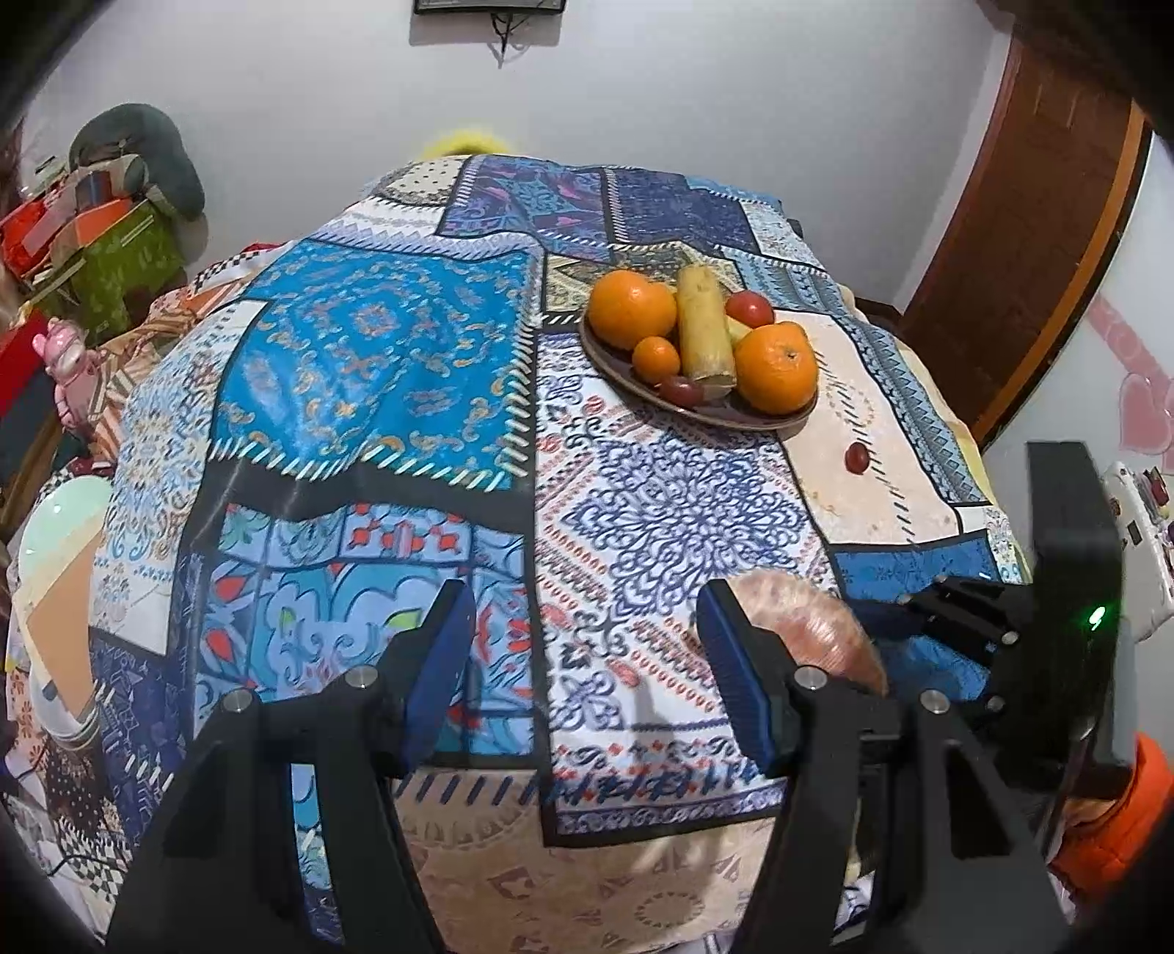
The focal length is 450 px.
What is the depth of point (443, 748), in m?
0.145
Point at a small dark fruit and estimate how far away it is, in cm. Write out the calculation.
Position in the image: (682, 392)
Endpoints: (661, 382), (702, 399)
Apparent size = √((702 - 661)² + (399 - 382)²) = 44 px
True size ≈ 2.8 cm
Depth = focal length × true size / apparent size = 450 × 2.8 / 44 = 28.6 cm
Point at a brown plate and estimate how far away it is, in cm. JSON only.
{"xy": [621, 376], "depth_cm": 30.1}
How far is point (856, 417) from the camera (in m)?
0.342
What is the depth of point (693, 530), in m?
0.237
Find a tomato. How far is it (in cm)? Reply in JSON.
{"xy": [752, 310], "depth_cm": 34.4}
